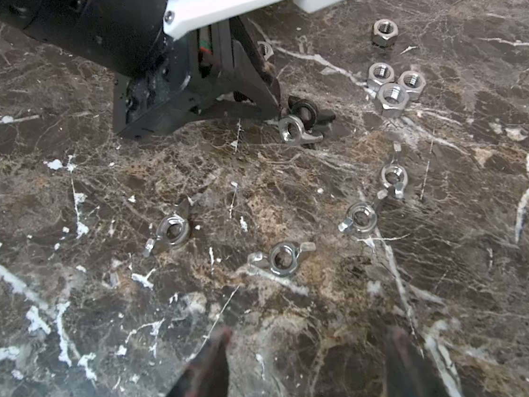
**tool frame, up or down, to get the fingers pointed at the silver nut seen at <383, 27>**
up

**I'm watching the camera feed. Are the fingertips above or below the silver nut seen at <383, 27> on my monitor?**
below

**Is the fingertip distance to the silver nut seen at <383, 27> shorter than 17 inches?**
yes

